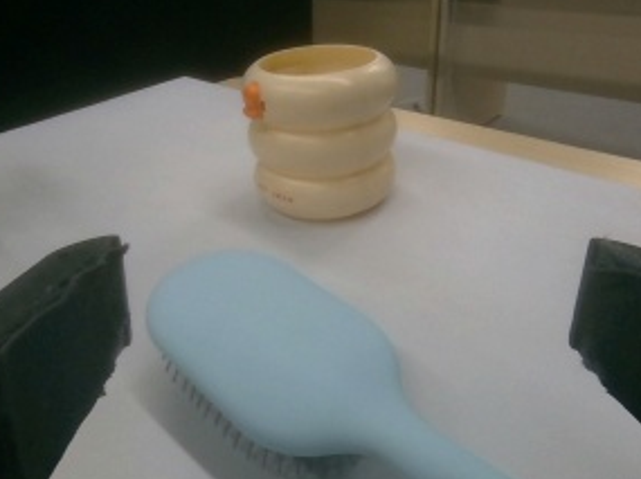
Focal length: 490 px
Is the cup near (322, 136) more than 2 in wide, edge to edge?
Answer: Yes.
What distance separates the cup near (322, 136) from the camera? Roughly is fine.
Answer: 30 cm.
